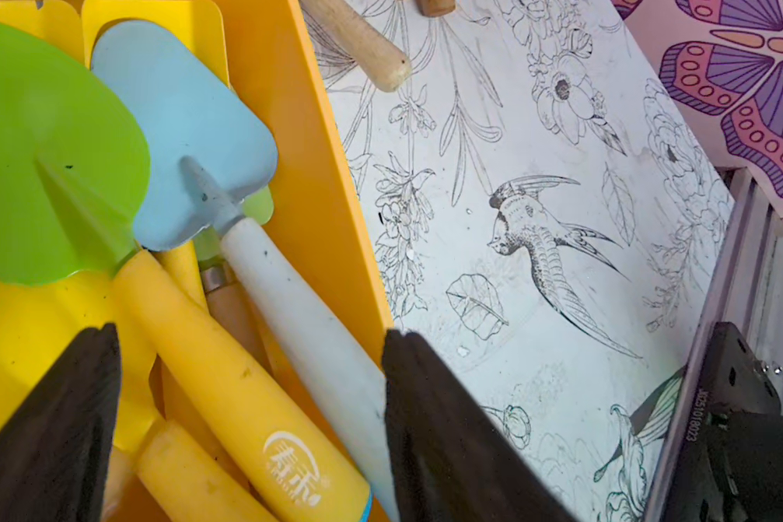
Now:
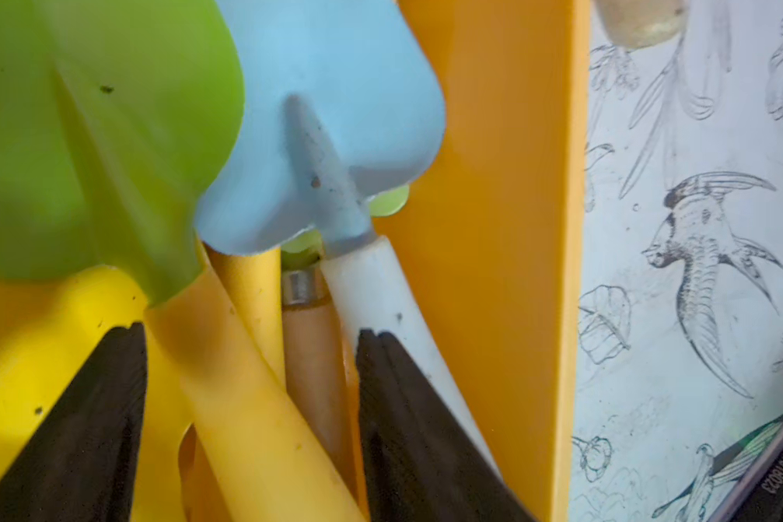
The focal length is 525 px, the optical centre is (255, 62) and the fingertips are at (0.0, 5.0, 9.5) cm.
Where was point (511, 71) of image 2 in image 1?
[294, 104]
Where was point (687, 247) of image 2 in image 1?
[524, 236]
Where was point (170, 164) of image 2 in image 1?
[114, 202]
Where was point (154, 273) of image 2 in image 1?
[116, 265]
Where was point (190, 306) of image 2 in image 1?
[142, 280]
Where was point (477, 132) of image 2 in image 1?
[295, 151]
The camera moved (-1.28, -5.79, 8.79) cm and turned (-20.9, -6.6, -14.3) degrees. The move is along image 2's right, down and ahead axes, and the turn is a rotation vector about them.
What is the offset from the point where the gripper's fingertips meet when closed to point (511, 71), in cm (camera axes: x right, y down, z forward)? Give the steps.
Same point in image 1: (294, 104)
Lens distortion: small
Without the rotation = (294, 104) rotated by (20.9, 6.6, 14.3) degrees = (371, -74)
Disparity in y = -74 - 71 = -145 px
Pixels from centre = -74 - 62 = -136 px
Depth = (focal length * move down - pixels from centre * move ahead) / disparity = (525 * (-5.79) - (-136) * 8.79) / (-145) = (-3039.75 - (-1195.44)) / (-145) = -1844.31 / (-145) = 12.7 cm
Right of the camera = (x - centre x) * depth / focal length = (511 - 255) * 12.7 / 525 = 6.2 cm
Down from the camera = (y - centre y) * depth / focal length = (71 - 62) * 12.7 / 525 = 0.2 cm
From the fingertips = (right, down, depth) - fingertips = (6.2, 0.2, 12.7) - (0.0, 5.0, 9.5) = (6.2, -4.8, 3.2) cm
Between the fingers? no
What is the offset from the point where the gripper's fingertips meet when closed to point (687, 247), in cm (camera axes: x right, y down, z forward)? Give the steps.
Same point in image 1: (524, 236)
Lens distortion: small
Without the rotation = (524, 236) rotated by (20.9, 6.6, 14.3) degrees = (553, 111)
Disparity in y = 111 - 247 = -136 px
Pixels from centre = 111 - 62 = 49 px
Depth = (focal length * move down - pixels from centre * move ahead) / disparity = (525 * (-5.79) - 49 * 8.79) / (-136) = (-3039.75 - 430.71) / (-136) = -3470.46 / (-136) = 25.5 cm
Right of the camera: about 21.1 cm
Down from the camera: about 8.5 cm
From the fingertips = (right, down, depth) - fingertips = (21.1, 8.5, 25.5) - (0.0, 5.0, 9.5) = (21.1, 3.5, 16.0) cm
Between the fingers? no
